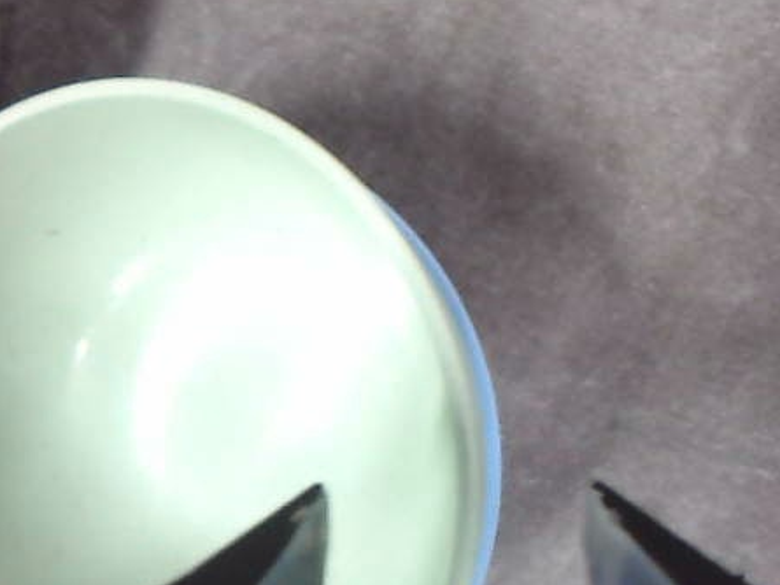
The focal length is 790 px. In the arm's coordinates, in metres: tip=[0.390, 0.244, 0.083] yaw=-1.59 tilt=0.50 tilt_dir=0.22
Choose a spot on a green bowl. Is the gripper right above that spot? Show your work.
Green bowl: at (163, 407)
Going straight down, the gripper lands at: (458, 503)
Offset right in the picture ≈ -0.079 m
Offset up in the picture ≈ 0.017 m
Picture right, in the arm's axes = (cos(yaw), sin(yaw)) = (cos(-1.59), sin(-1.59)) = (-0.019, -1.000)
Picture up, in the arm's axes = (-sin(yaw), cos(yaw)) = (1.000, -0.019)
Move = offset right × picture right + offset up × picture up = -0.079 × (-0.019, -1.000) + 0.017 × (1.000, -0.019) = (0.019, 0.079) m
Target = tip + move = (0.390, 0.244) + (0.019, 0.079) = (0.409, 0.323) m
Distance to move = √(0.019² + 0.079²) = 0.081 m
Lined up (within 0.02 m)? 0.081 ≥ 0.02, so no
